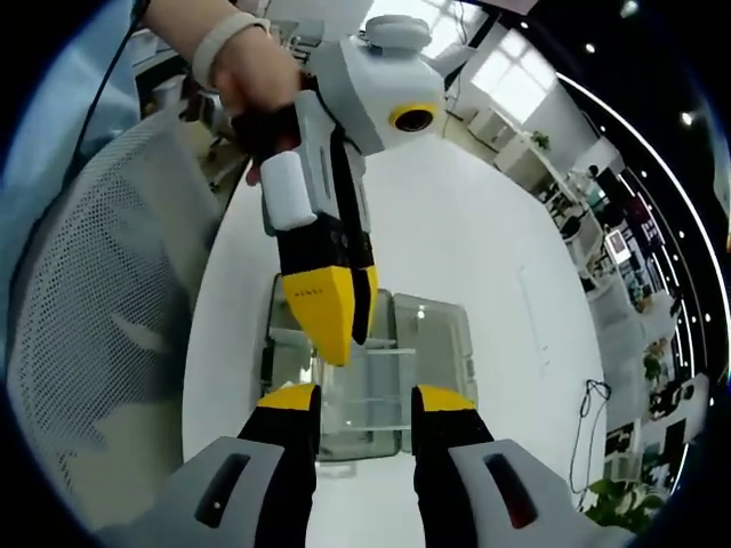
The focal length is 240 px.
[request] how far away is point x=495, y=123 from the camera in this shot
In mm, please.
[reply] 3272 millimetres.
[request] how far away is point x=538, y=335 from the camera in this shot
In mm, please.
[reply] 402 millimetres.
[request] how far away is point x=282, y=410 from the camera in this shot
In mm, please.
[reply] 80 millimetres.
[request] how far away is point x=436, y=363 from the camera in this shot
In mm, please.
[reply] 250 millimetres.
[request] how far away is point x=191, y=156 from the camera in this shot
In mm, please.
[reply] 175 millimetres.
[request] how far away is point x=346, y=265 from the camera in this shot
In mm, please.
[reply] 114 millimetres.
[request] Any idea how far point x=468, y=396 is from point x=538, y=335? In mm, please.
[reply] 287 millimetres.
